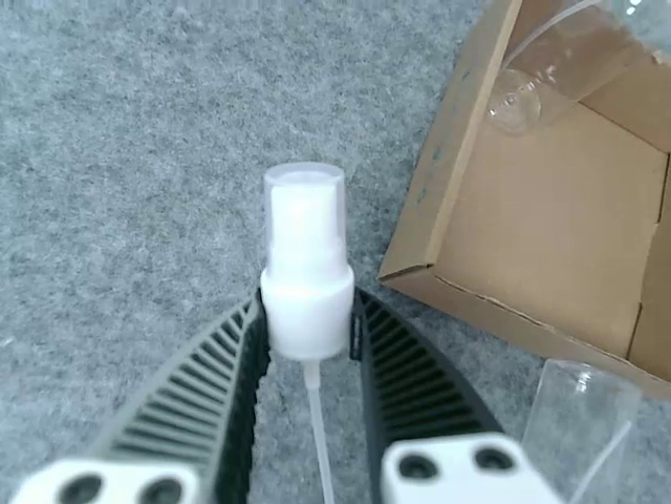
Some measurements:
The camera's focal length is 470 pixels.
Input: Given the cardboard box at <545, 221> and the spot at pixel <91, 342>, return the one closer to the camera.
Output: the spot at pixel <91, 342>
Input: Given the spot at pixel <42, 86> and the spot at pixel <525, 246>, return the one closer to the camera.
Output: the spot at pixel <42, 86>
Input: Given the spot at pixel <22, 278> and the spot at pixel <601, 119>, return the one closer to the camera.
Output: the spot at pixel <22, 278>
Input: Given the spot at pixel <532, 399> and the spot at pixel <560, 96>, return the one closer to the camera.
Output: the spot at pixel <532, 399>
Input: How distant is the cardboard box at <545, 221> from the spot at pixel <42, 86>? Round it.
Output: 26 centimetres
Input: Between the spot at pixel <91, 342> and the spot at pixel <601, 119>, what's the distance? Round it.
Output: 30 centimetres
